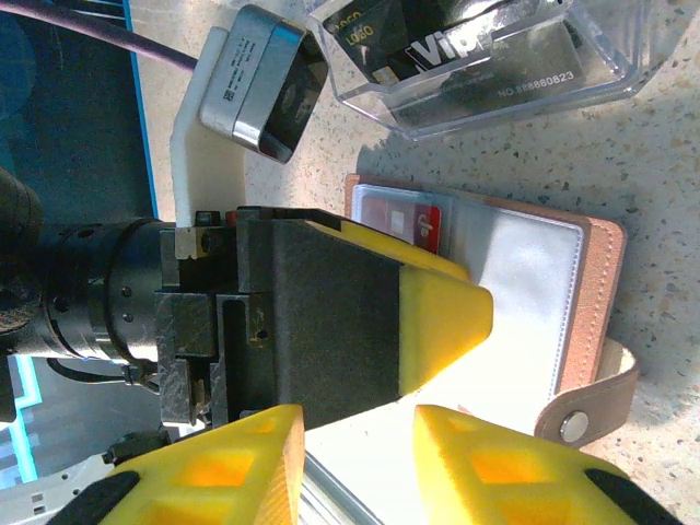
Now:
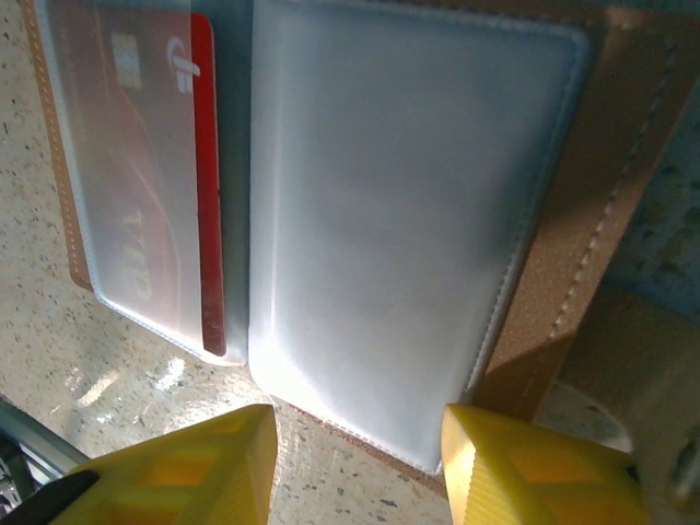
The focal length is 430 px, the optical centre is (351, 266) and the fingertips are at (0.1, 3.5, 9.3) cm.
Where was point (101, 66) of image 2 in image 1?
[384, 222]
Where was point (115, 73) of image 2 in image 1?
[390, 226]
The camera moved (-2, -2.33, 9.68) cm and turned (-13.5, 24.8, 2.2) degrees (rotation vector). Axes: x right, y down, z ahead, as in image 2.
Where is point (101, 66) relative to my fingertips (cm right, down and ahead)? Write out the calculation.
Match in image 1: (384, 222)
Lens distortion: small
With the camera's turn undone = (384, 222) rotated by (13.5, -24.8, -2.2) degrees = (182, 109)
Shift in x = 182 − 101 = 81 px
Pixels from centre = 182 − 351 = -169 px
Depth = (focal length × move right − pixels from centre × move ahead) ÷ shift = (430 × (-2) − (-169) × 9.68) ÷ 81 = (-860 − (-1635.92)) ÷ 81 = 775.92 ÷ 81 = 9.6 cm
Right of the camera ≈ -5.7 cm
Down from the camera ≈ -4.6 cm
From the fingertips = (right, down, depth) − fingertips = (-5.7, -4.6, 9.6) − (0.1, 3.5, 9.3) = (-5.8, -8.1, 0.3) cm
Is that point where the fingertips would close? no
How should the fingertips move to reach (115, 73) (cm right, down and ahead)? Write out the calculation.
Match in image 1: (390, 226)
Lens distortion: small
With the camera's turn undone = (390, 226) rotated by (13.5, -24.8, -2.2) degrees = (190, 114)
Shift in x = 190 − 115 = 75 px
Pixels from centre = 190 − 351 = -161 px
Depth = (focal length × move right − pixels from centre × move ahead) ÷ shift = (430 × (-2) − (-161) × 9.68) ÷ 75 = (-860 − (-1558.48)) ÷ 75 = 698.48 ÷ 75 = 9.3 cm
Right of the camera = (x − centre x) × depth ÷ focal length = (115 − 351) × 9.3 ÷ 430 = -5.1 cm
Down from the camera = (y − centre y) × depth ÷ focal length = (73 − 266) × 9.3 ÷ 430 = -4.2 cm
From the fingertips = (right, down, depth) − fingertips = (-5.1, -4.2, 9.3) − (0.1, 3.5, 9.3) = (-5.2, -7.7, 0.0) cm
Is that point where the fingertips would close? no
